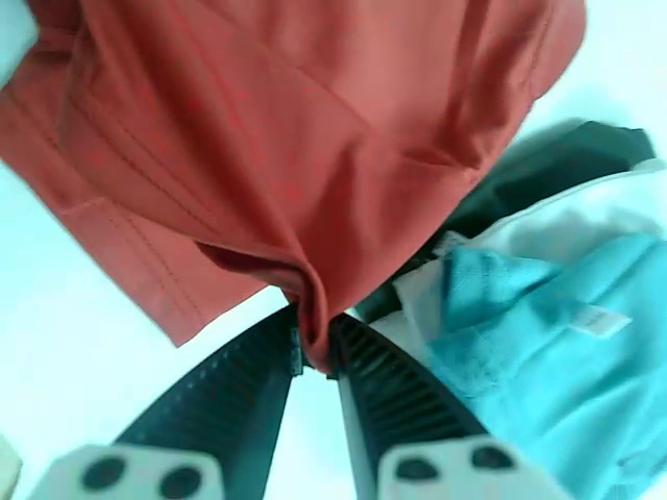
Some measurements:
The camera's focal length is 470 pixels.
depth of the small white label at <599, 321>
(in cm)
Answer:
16.8 cm
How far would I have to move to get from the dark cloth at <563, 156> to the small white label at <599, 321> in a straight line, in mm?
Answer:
83 mm
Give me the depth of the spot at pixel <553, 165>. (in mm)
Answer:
215 mm
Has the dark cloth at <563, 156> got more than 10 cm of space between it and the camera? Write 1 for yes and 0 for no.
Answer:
1
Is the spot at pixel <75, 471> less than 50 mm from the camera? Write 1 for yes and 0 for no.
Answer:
0
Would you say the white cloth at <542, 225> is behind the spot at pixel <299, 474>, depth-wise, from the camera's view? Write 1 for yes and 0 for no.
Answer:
0
